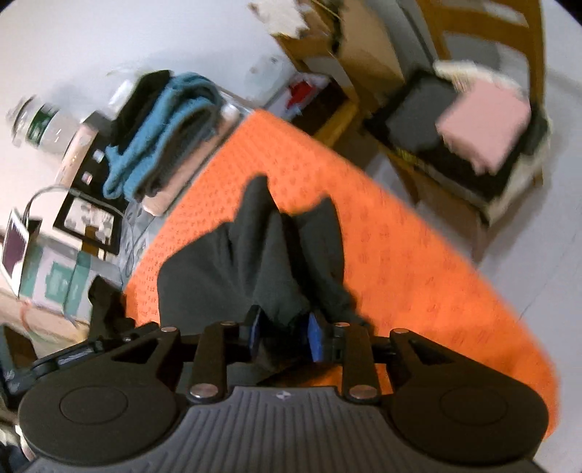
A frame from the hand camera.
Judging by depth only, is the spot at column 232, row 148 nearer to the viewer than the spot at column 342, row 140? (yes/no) Yes.
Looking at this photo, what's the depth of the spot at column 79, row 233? 73.3 cm or so.
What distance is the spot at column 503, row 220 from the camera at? About 74.2 cm.
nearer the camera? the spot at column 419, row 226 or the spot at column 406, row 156 The spot at column 419, row 226 is closest.
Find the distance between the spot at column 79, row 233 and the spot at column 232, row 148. I get 66.3 cm.
